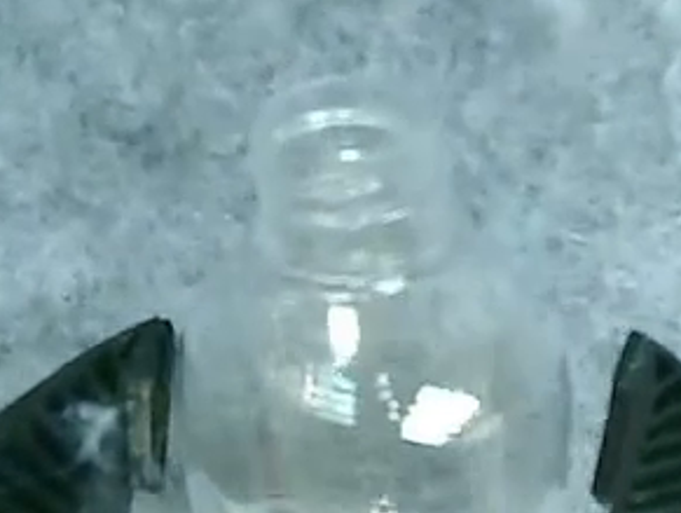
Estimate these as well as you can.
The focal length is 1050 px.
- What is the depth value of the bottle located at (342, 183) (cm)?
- Looks like 11.8 centimetres.
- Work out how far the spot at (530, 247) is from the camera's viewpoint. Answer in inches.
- Maybe 5.0 inches.
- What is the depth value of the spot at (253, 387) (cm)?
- Roughly 13.1 centimetres.
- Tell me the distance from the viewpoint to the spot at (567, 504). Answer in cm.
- The camera is 14.1 centimetres from the spot at (567, 504).
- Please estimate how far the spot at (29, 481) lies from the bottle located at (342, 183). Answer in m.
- Close to 0.045 metres.
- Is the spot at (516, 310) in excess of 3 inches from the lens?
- Yep
